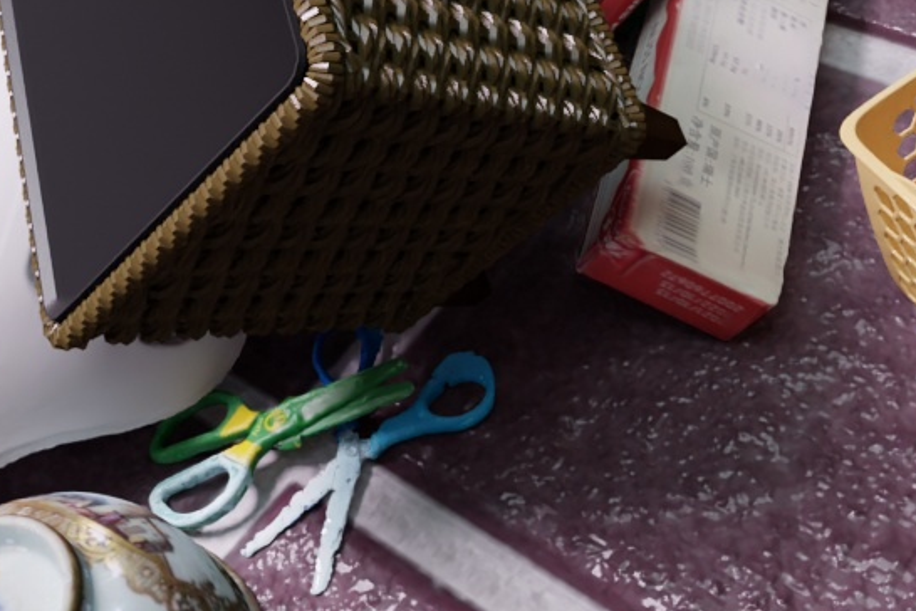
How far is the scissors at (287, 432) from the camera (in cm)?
64.3
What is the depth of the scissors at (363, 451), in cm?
65.0
